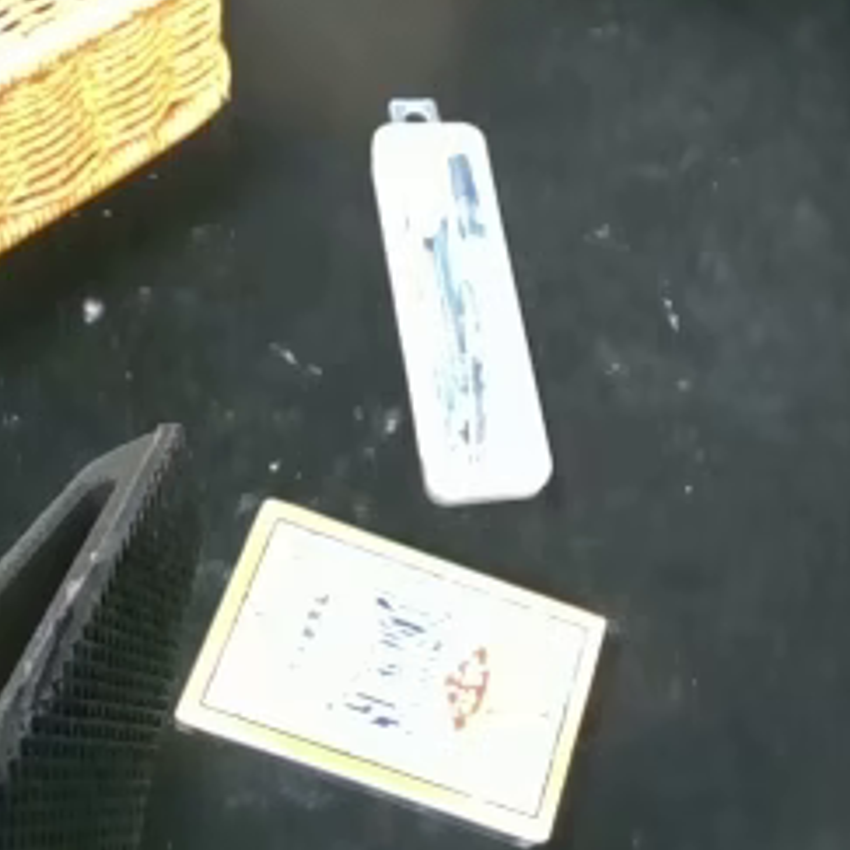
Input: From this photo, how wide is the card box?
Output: 2.4 inches
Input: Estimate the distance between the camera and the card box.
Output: 11.3 inches
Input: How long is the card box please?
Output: 3.8 inches
